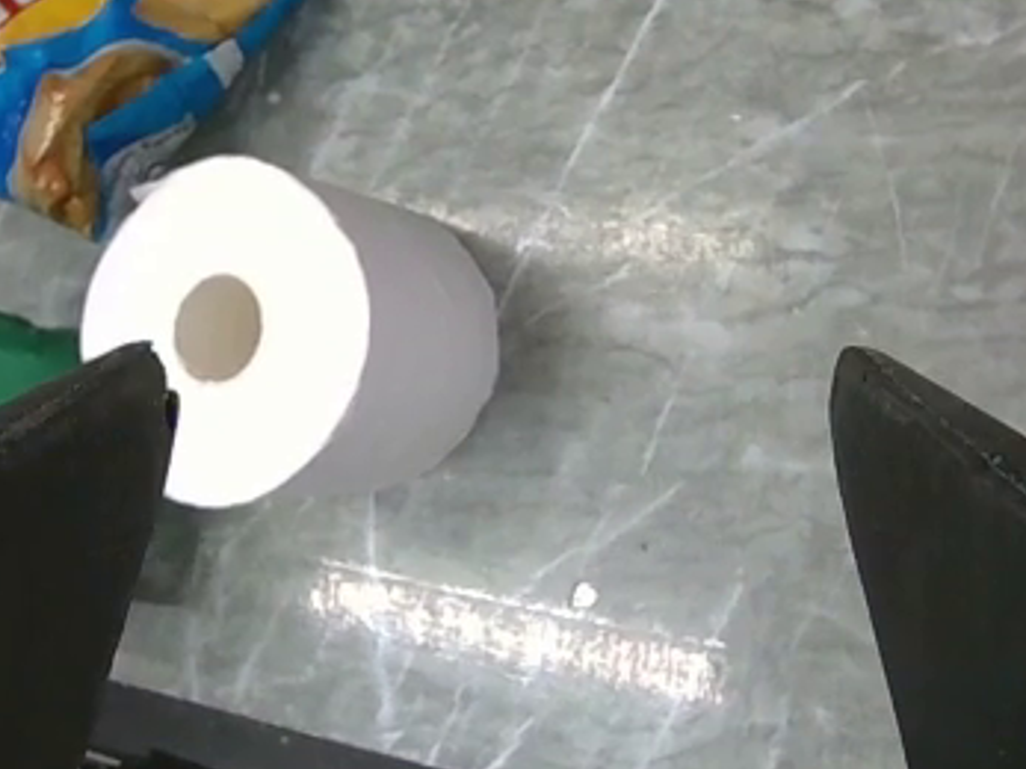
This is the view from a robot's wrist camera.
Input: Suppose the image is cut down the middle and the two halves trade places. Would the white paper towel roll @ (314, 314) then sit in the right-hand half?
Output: Yes
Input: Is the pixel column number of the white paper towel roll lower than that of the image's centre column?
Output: Yes
